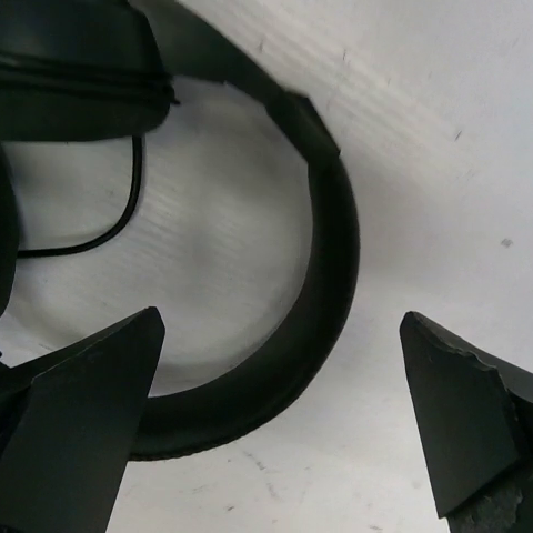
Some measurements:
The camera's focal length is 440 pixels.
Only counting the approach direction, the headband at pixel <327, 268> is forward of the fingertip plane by 0.03 m.
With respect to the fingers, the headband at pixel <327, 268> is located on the right.
